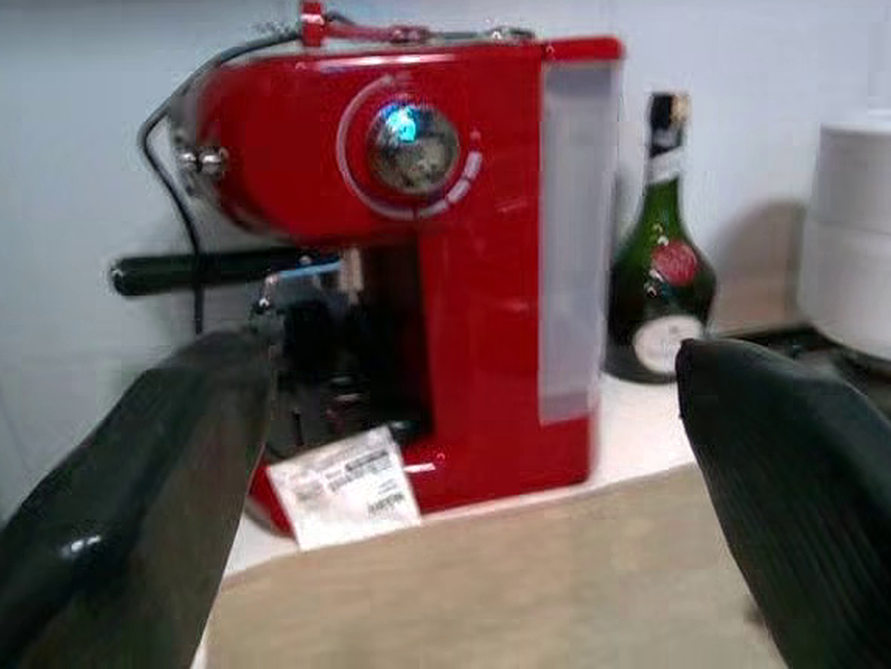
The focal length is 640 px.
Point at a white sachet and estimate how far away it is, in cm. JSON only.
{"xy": [341, 483], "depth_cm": 37.7}
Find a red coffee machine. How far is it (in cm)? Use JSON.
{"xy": [437, 232], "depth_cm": 35.3}
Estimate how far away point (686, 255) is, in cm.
51.5
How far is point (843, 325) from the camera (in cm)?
48.1
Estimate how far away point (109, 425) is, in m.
0.066
